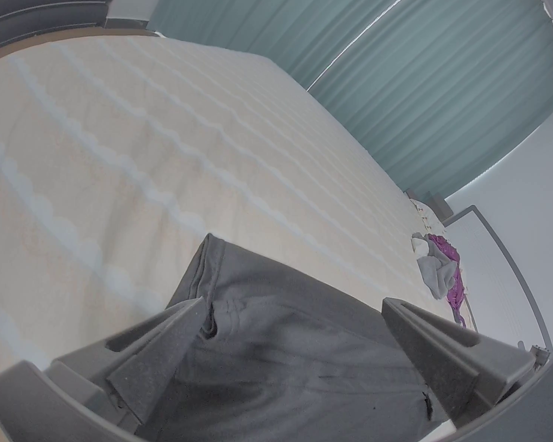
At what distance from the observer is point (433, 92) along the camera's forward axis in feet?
3.329

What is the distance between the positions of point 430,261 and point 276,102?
0.740 m

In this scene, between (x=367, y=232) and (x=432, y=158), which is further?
(x=432, y=158)

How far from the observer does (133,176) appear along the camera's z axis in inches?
6.02

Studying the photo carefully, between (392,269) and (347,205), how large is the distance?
181mm

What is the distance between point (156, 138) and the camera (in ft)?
0.626

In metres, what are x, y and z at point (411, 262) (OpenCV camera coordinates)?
(0.418, 0.135, 0.517)

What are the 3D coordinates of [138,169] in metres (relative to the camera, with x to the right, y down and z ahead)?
(-0.132, -0.047, 0.160)

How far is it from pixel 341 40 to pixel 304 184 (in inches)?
57.27

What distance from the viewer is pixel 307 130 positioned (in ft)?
1.790

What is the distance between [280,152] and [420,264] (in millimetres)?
589

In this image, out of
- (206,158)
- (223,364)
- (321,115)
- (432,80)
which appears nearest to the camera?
(223,364)

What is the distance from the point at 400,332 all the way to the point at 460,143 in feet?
6.724

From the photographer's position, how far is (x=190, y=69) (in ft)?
1.055

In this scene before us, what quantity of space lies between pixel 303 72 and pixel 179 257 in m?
1.598

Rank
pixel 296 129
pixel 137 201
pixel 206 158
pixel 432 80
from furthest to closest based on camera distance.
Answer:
pixel 432 80 > pixel 296 129 > pixel 206 158 > pixel 137 201

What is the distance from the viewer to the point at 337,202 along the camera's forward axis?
390 mm

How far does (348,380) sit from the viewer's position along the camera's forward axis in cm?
15.5

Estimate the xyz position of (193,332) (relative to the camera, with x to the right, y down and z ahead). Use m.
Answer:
(-0.042, 0.056, 0.086)

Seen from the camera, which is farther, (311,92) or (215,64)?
(311,92)

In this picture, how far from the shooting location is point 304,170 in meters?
0.375

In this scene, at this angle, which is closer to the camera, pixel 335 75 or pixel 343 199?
pixel 343 199

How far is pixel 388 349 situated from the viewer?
219mm
